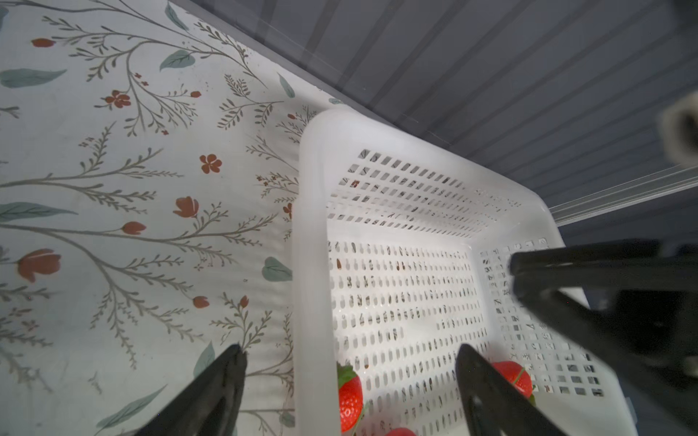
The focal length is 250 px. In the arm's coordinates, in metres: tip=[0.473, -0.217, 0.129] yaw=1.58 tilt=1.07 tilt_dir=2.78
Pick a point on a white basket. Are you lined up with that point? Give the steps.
White basket: at (422, 223)
Going straight down, the gripper lands at: (264, 355)
Error right in the image ~ 0.150 m
Error up in the image ~ 0.126 m
Image right, in the arm's axes = (cos(yaw), sin(yaw)) = (cos(1.58), sin(1.58)) = (-0.009, 1.000)
Image up, in the arm's axes = (-sin(yaw), cos(yaw)) = (-1.000, -0.009)
Move = error right * image right + error up * image up = 0.150 * (-0.009, 1.000) + 0.126 * (-1.000, -0.009) = (-0.127, 0.149) m
Target = tip + move = (0.473, -0.217) + (-0.127, 0.149) = (0.346, -0.068) m
Distance to move = sqrt((-0.127)**2 + 0.149**2) = 0.196 m
Lined up (within 0.02 m)? 0.196 >= 0.02, so no
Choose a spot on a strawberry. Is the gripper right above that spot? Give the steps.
Strawberry: at (510, 368)
Going straight down, the gripper lands at: (264, 355)
Error right in the image ~ 0.277 m
Error up in the image ~ -0.013 m
Image right, in the arm's axes = (cos(yaw), sin(yaw)) = (cos(1.58), sin(1.58)) = (-0.009, 1.000)
Image up, in the arm's axes = (-sin(yaw), cos(yaw)) = (-1.000, -0.009)
Move = error right * image right + error up * image up = 0.277 * (-0.009, 1.000) + (-0.013) * (-1.000, -0.009) = (0.011, 0.277) m
Target = tip + move = (0.473, -0.217) + (0.011, 0.277) = (0.484, 0.060) m
Distance to move = sqrt(0.011**2 + 0.277**2) = 0.277 m
Lined up (within 0.02 m)? 0.277 >= 0.02, so no
